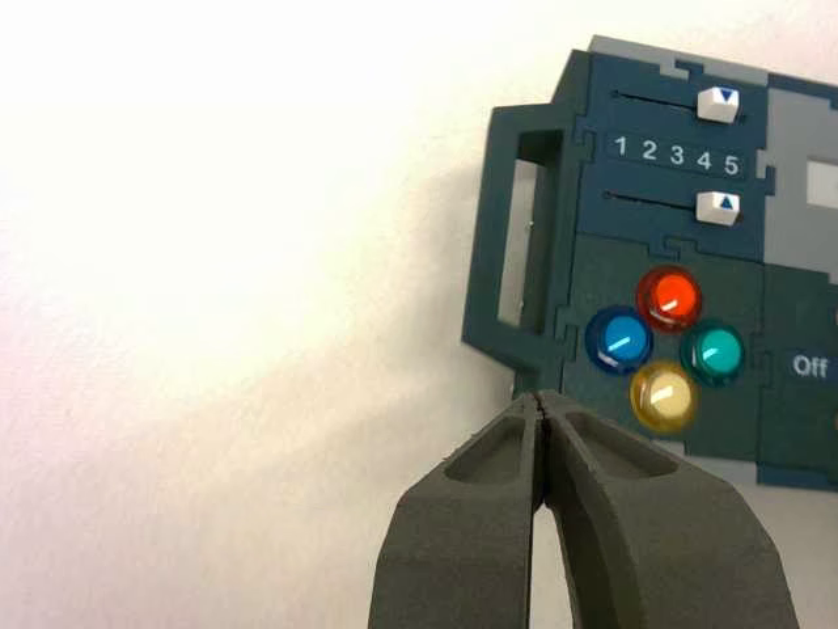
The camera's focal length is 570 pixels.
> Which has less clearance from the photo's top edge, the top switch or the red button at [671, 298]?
the top switch
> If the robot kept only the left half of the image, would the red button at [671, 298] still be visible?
no
